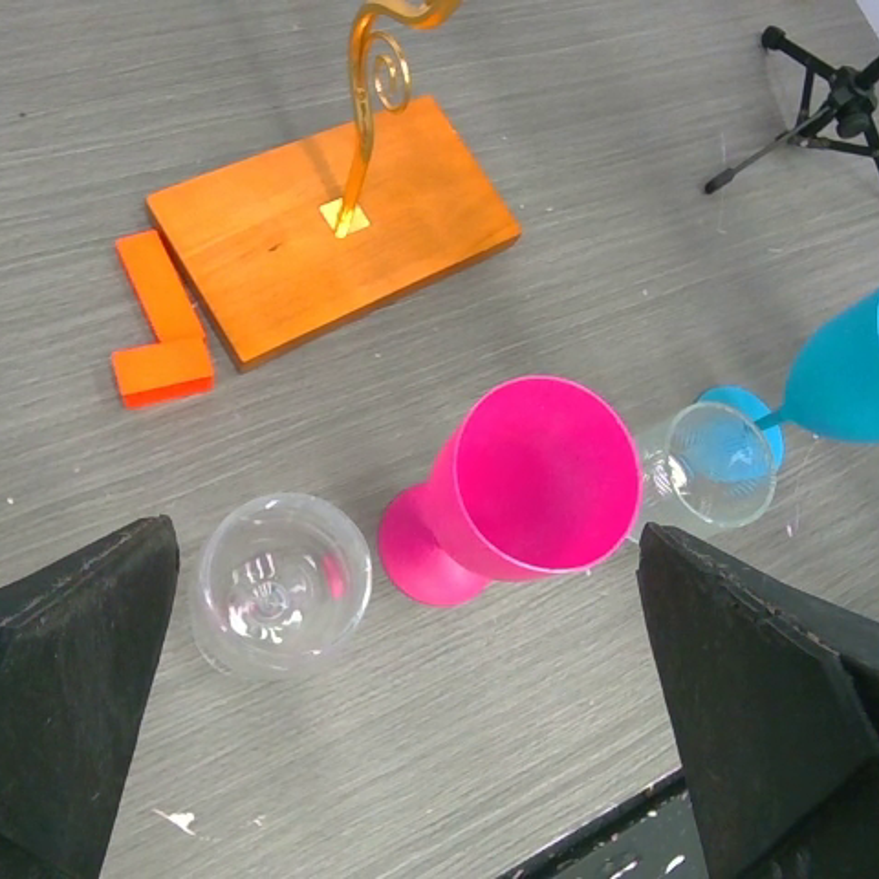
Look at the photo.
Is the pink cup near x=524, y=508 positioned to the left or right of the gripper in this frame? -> Right.
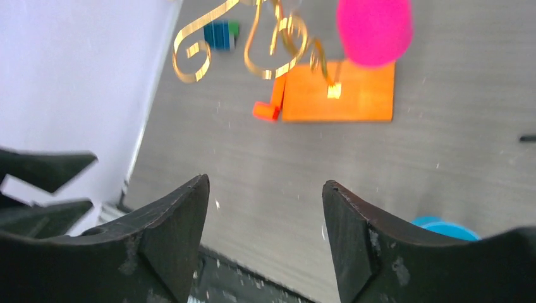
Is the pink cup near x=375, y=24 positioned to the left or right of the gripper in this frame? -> Right.
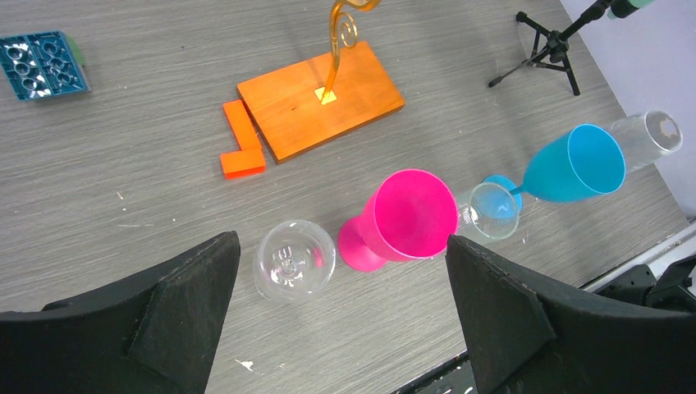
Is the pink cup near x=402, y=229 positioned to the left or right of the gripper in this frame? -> Right.
